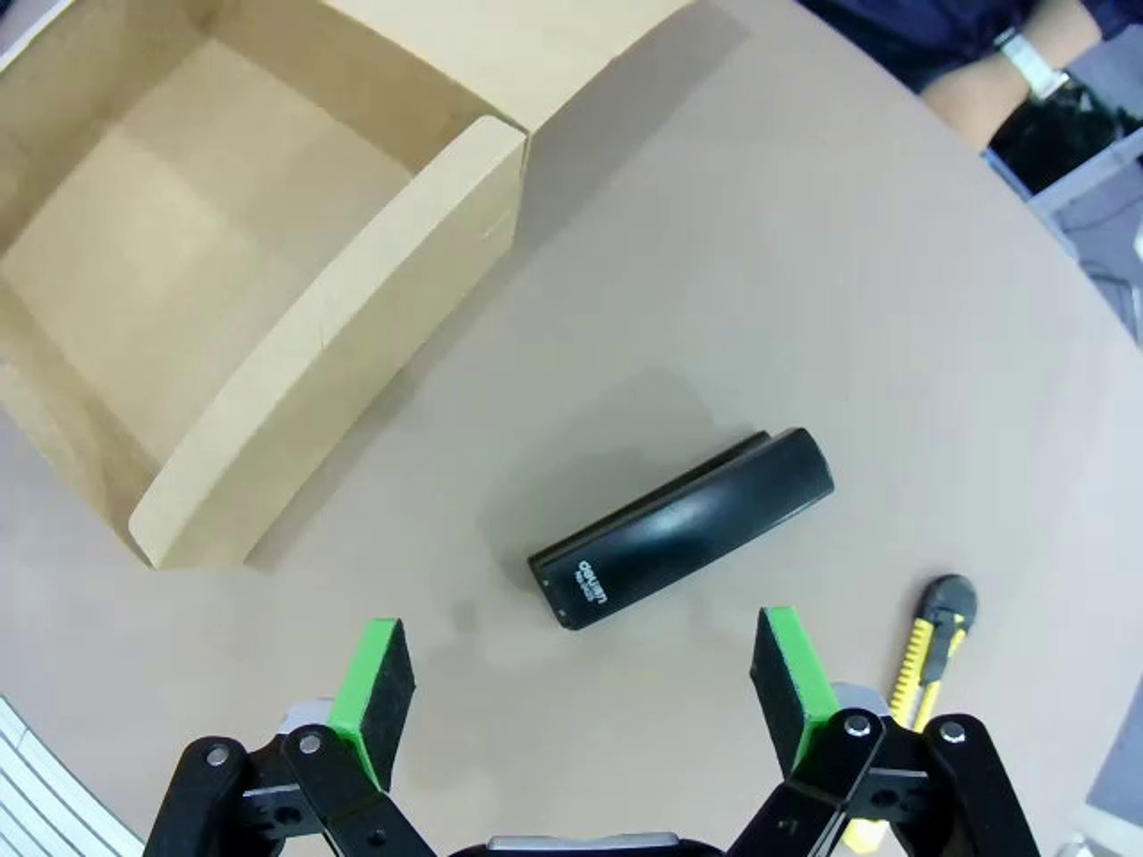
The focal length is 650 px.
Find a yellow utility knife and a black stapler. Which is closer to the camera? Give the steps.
Yellow utility knife: at (927, 643), depth ≈ 27.0 cm
Black stapler: at (686, 531), depth ≈ 22.6 cm
Compare the depths: 22.6 < 27.0
Closer: black stapler
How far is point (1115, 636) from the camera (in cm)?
30.2
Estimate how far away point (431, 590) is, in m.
0.25
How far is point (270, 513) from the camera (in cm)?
23.3
